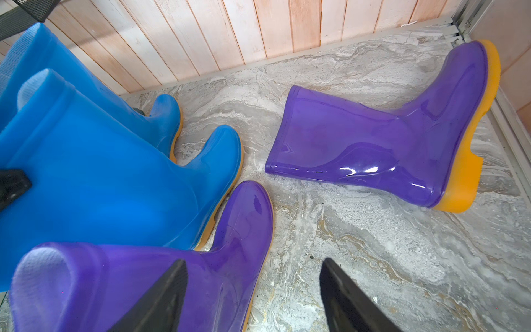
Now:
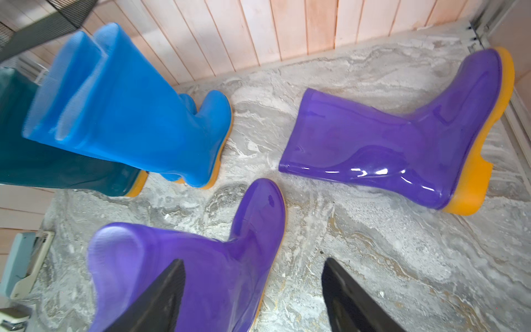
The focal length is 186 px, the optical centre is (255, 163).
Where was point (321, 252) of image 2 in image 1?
[311, 257]
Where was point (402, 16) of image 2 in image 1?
[386, 12]
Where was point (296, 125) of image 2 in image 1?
[282, 124]
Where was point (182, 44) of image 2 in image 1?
[162, 42]
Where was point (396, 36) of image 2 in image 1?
[381, 33]
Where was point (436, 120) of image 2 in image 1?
[424, 115]
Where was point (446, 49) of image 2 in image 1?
[430, 45]
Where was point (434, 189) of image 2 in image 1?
[425, 186]
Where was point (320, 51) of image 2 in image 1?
[306, 49]
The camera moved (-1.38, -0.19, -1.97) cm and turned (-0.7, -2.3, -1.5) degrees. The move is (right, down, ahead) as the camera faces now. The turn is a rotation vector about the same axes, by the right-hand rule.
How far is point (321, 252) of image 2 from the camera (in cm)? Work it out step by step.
Same point in image 1: (311, 257)
Lens distortion: small, but non-square pixels can throw off triangulation
Depth ≈ 31.2 cm
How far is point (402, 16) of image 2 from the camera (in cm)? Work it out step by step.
Same point in image 1: (386, 12)
Lens distortion: small, but non-square pixels can throw off triangulation
Depth ≈ 39.8 cm
